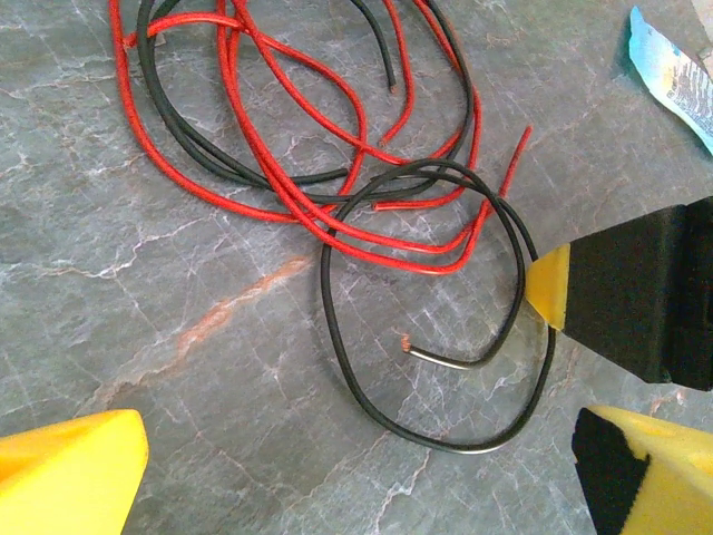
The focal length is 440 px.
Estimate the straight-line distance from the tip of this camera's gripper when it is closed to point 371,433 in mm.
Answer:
60

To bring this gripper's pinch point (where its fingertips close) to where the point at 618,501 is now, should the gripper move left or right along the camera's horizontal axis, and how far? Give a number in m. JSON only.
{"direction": "right", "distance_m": 0.047}

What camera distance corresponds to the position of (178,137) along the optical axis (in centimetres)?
14.0

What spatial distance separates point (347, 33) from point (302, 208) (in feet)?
0.318

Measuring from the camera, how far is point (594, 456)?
0.085 metres

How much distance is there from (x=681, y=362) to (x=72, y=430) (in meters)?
0.173

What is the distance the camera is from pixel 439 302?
0.590 feet

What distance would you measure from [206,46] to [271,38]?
0.084ft

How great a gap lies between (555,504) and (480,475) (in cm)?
4.1

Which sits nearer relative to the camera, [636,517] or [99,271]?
[636,517]

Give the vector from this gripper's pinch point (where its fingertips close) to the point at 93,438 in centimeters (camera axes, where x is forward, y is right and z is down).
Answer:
(-1.5, -4.8, -0.4)

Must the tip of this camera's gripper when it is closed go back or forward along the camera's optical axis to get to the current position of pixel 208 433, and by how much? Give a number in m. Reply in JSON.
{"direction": "forward", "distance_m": 0.032}

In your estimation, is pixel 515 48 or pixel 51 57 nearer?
pixel 51 57

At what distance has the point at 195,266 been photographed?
0.138 meters

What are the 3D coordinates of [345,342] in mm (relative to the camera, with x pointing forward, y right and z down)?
(155, -2, 26)

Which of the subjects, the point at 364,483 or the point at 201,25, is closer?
the point at 364,483

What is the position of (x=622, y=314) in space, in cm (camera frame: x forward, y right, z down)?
(15.2, 9.5, 1.6)

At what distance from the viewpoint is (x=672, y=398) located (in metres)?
0.237

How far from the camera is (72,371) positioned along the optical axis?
11.5 centimetres

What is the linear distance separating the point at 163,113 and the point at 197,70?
3.1cm

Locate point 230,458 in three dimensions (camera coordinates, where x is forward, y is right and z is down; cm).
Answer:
(12.6, -3.5, 5.5)

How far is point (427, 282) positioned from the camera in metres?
0.180

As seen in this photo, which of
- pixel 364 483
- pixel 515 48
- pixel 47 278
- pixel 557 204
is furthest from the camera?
pixel 515 48

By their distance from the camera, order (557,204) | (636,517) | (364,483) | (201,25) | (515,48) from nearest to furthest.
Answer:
(636,517) → (364,483) → (201,25) → (557,204) → (515,48)

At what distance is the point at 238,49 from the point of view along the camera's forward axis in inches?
6.69

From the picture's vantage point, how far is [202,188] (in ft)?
0.467

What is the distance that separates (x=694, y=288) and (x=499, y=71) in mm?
164
